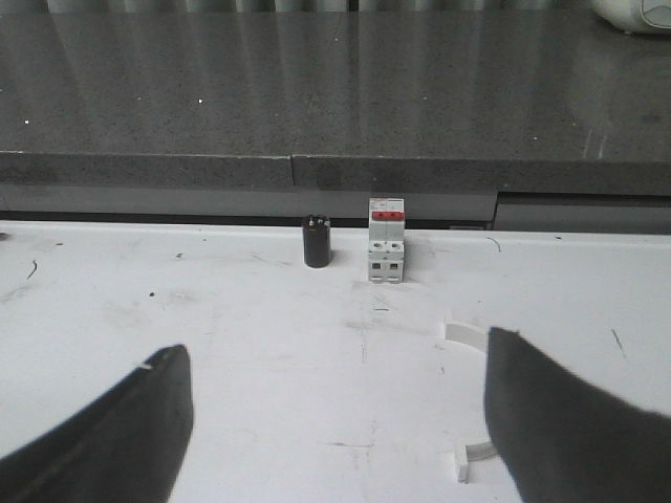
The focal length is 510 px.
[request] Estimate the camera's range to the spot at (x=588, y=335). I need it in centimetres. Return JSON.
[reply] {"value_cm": 46.6}
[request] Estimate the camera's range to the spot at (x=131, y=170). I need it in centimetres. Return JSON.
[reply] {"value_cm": 58.0}
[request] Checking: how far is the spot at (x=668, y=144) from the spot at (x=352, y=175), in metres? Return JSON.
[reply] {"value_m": 0.331}
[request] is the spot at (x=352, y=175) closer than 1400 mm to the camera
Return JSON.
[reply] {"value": true}
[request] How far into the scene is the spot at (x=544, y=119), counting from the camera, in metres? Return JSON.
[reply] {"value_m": 0.604}
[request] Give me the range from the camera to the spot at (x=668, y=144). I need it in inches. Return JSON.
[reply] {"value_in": 21.4}
